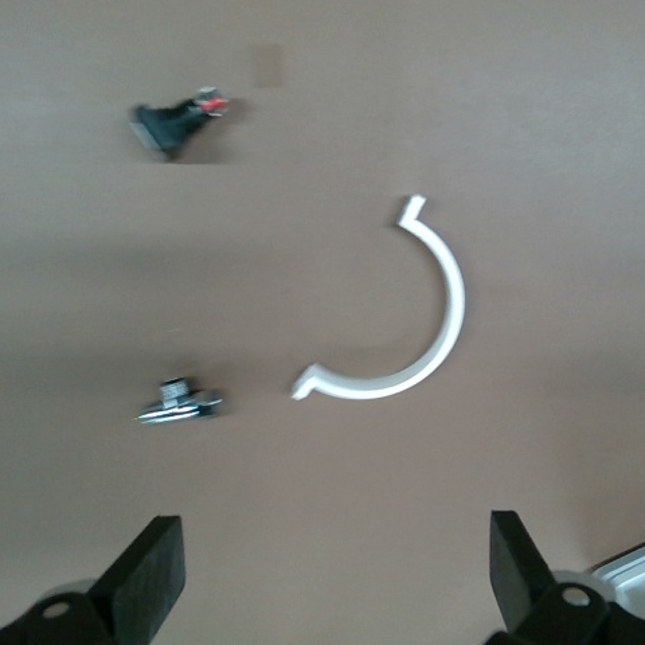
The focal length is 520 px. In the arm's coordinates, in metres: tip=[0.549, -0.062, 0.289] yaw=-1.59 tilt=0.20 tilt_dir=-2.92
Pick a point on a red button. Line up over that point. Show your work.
Red button: pixel (215, 105)
Where the gripper would land: (342, 306)
Error right in the picture ≈ -0.087 m
Error up in the picture ≈ 0.158 m
Picture right, in the arm's axes = (cos(yaw), sin(yaw)) = (cos(-1.59), sin(-1.59)) = (-0.019, -1.000)
Picture up, in the arm's axes = (-sin(yaw), cos(yaw)) = (1.000, -0.019)
Move = error right · picture right + error up · picture up = -0.087 · (-0.019, -1.000) + 0.158 · (1.000, -0.019) = (0.160, 0.084) m
Goal = tip + move = (0.549, -0.062) + (0.160, 0.084) = (0.709, 0.022) m
Length of the move = √(0.160² + 0.084²) = 0.181 m
Lined up before the move (within 0.02 m)? 0.181 ≥ 0.02, so no
